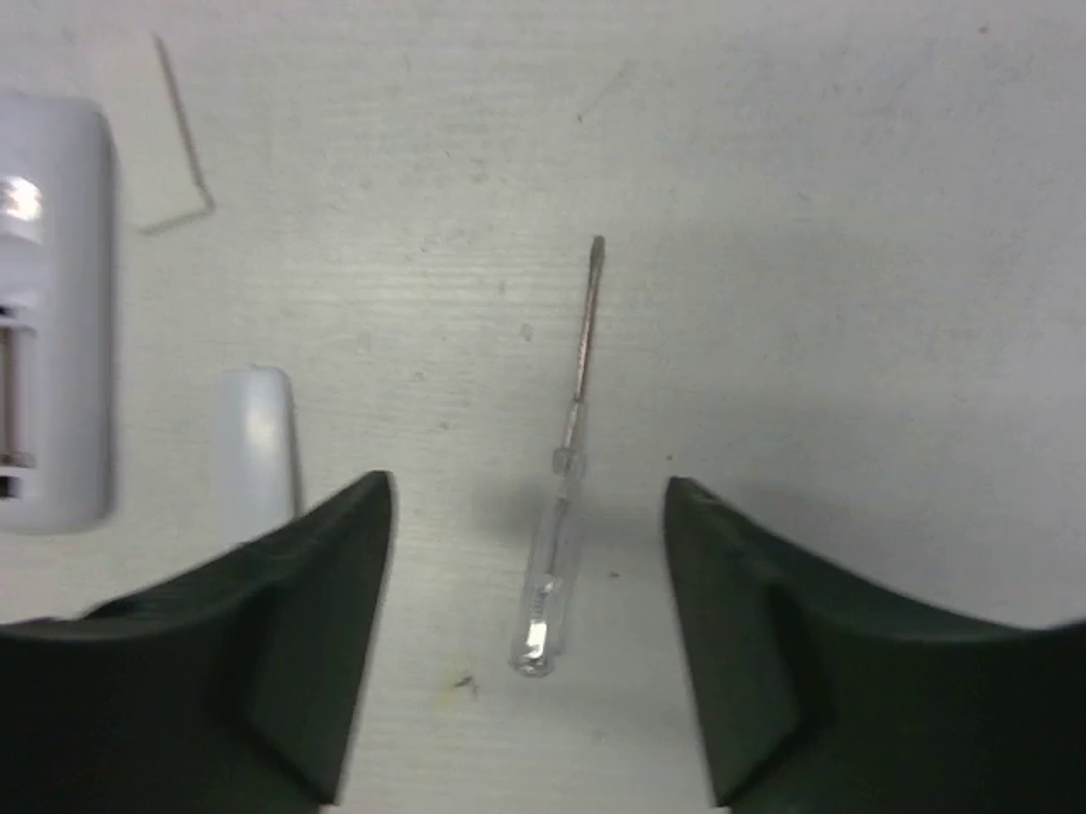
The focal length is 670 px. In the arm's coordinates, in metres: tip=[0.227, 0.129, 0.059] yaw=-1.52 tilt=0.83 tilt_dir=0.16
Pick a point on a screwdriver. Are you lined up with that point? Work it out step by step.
Screwdriver: at (555, 543)
Going straight down, the gripper lands at: (554, 455)
Gap right in the picture ≈ 0.001 m
Gap up in the picture ≈ -0.028 m
Picture right, in the arm's axes = (cos(yaw), sin(yaw)) = (cos(-1.52), sin(-1.52)) = (0.051, -0.999)
Picture up, in the arm's axes = (-sin(yaw), cos(yaw)) = (0.999, 0.051)
Move = gap right · picture right + gap up · picture up = 0.001 · (0.051, -0.999) + (-0.028) · (0.999, 0.051) = (-0.028, -0.002) m
New position = tip + move = (0.227, 0.129) + (-0.028, -0.002) = (0.199, 0.127) m
Distance to move = √((-0.028)² + (-0.002)²) = 0.028 m
Lined up (within 0.02 m)? 0.028 ≥ 0.02, so no
